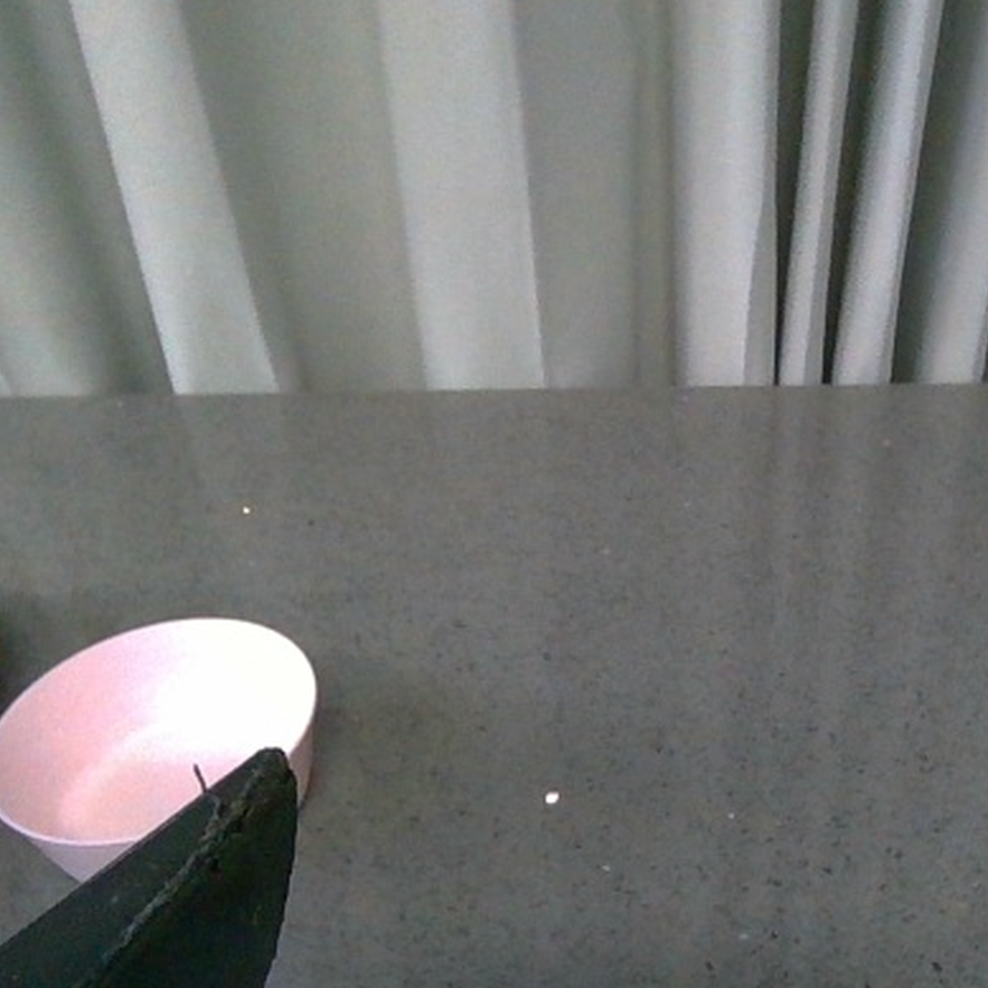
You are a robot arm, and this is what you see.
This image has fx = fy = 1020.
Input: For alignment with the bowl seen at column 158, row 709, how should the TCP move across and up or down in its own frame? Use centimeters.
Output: 21.1 to the left, 20.6 down
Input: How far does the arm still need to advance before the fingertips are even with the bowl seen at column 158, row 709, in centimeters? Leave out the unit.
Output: 26.3
